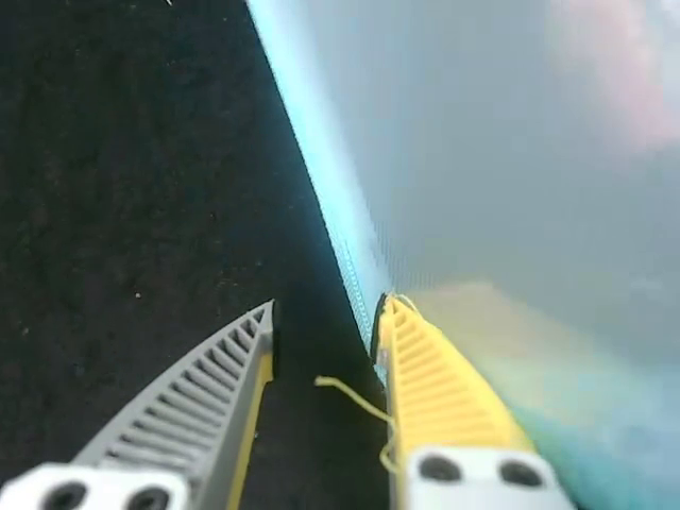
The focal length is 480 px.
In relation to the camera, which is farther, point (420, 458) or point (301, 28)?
point (301, 28)

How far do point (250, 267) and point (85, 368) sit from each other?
61mm

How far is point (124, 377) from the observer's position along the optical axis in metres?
0.156

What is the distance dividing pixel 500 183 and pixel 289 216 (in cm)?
7.1

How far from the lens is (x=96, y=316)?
0.528 ft

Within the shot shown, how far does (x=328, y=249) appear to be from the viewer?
0.165 m

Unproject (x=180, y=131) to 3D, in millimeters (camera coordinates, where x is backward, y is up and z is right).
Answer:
(-176, 42, -53)

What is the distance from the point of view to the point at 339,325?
160mm

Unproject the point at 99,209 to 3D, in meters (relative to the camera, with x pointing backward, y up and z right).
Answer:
(-0.170, 0.013, -0.080)

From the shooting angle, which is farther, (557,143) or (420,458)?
(557,143)

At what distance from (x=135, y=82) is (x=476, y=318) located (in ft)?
0.484

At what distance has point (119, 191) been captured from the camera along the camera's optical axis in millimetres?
171

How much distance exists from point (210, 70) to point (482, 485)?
0.163m

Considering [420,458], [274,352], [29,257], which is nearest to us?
[420,458]

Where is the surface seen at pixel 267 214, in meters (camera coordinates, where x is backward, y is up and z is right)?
(-0.169, 0.012, -0.021)

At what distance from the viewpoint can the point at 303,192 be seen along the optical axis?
0.170m

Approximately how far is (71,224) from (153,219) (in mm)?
28

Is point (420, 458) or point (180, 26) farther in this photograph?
point (180, 26)

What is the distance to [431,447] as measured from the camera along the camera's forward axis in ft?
0.263

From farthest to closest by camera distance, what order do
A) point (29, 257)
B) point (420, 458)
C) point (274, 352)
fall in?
point (29, 257), point (274, 352), point (420, 458)

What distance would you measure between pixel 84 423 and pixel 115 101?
0.368ft

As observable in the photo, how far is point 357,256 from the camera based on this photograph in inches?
6.41

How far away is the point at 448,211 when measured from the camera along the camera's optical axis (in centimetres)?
15.8
